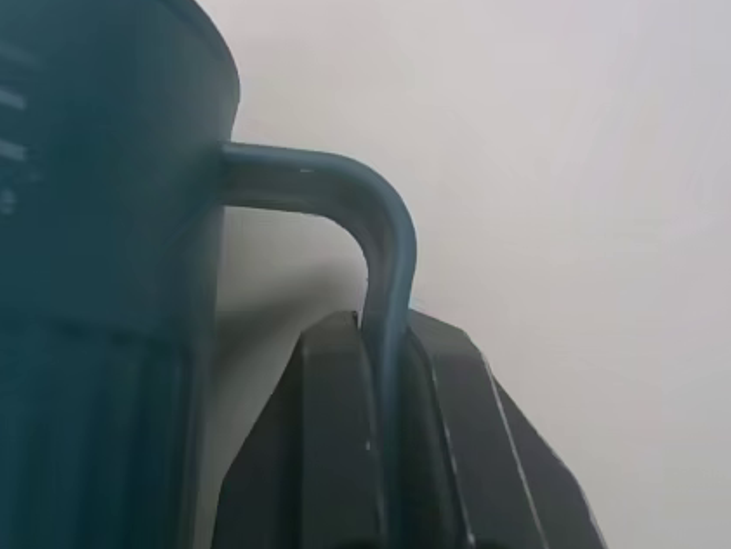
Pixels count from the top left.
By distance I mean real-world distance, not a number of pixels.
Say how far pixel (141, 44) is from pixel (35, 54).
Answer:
Approximately 0.012m.
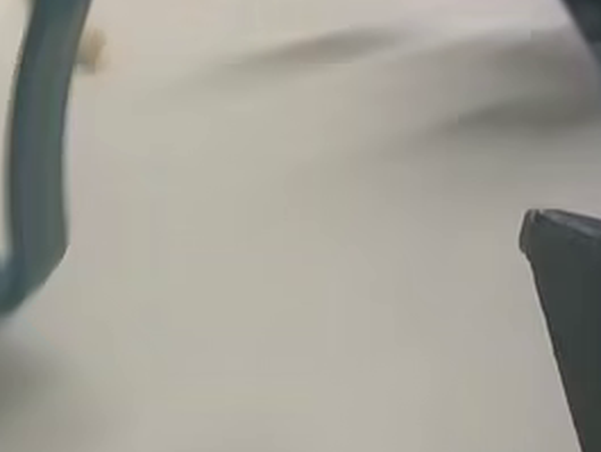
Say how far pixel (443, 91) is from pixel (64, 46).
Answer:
Approximately 0.217m.
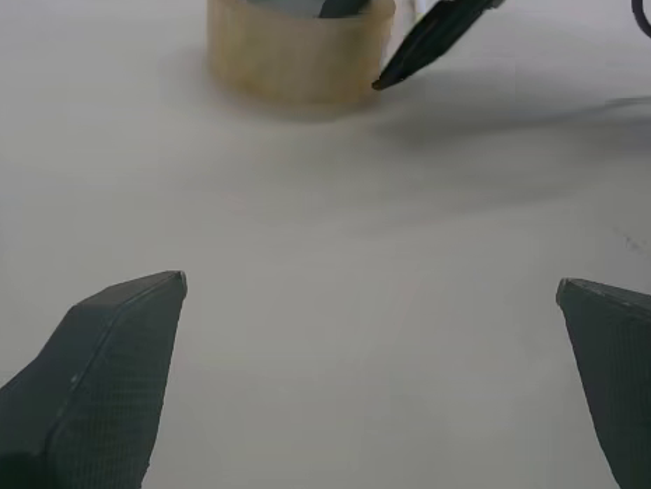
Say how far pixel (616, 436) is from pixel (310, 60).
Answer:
Approximately 0.240m.
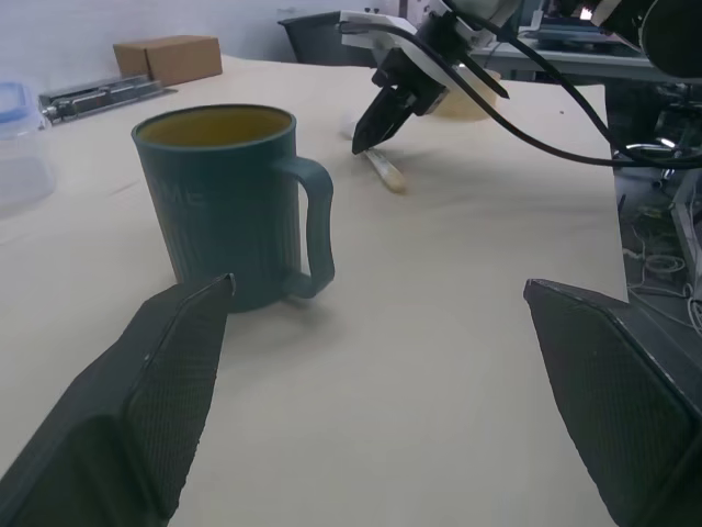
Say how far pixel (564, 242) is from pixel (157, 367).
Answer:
Approximately 0.297m.
